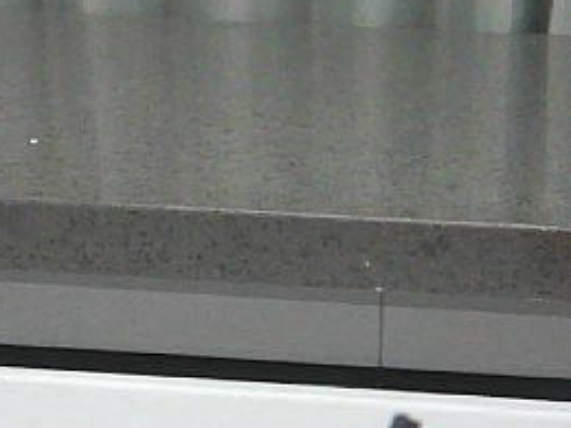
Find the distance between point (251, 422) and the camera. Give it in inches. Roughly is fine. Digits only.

21

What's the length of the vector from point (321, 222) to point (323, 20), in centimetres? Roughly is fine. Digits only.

67

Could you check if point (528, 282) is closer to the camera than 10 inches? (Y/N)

N

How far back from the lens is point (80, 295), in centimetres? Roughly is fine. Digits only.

59

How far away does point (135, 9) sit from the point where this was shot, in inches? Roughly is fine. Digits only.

47

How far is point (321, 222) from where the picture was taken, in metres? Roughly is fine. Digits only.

0.54

